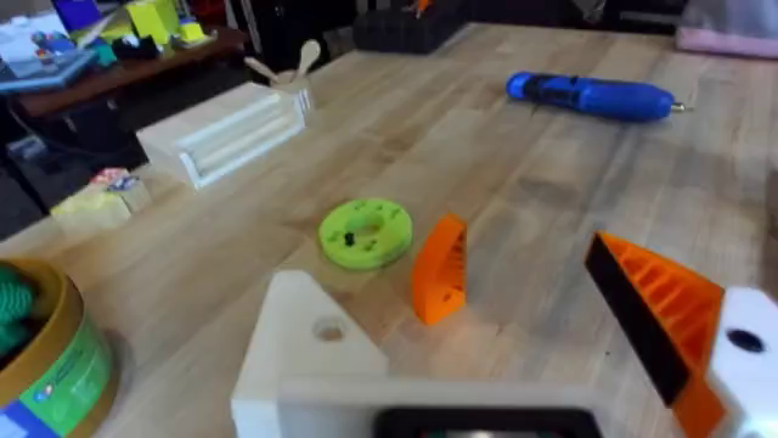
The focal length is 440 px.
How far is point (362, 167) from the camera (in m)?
0.554
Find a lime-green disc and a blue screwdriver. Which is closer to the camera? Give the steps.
Lime-green disc: pixel (366, 231), depth ≈ 44.6 cm
Blue screwdriver: pixel (590, 95), depth ≈ 56.9 cm
Comparison: 44.6 < 56.9
Closer to the camera: lime-green disc
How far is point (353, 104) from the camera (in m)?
0.706
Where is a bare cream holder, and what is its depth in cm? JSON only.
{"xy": [305, 347], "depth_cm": 10.3}
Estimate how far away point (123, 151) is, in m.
1.456
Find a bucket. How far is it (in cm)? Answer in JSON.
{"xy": [55, 366], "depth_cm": 26.7}
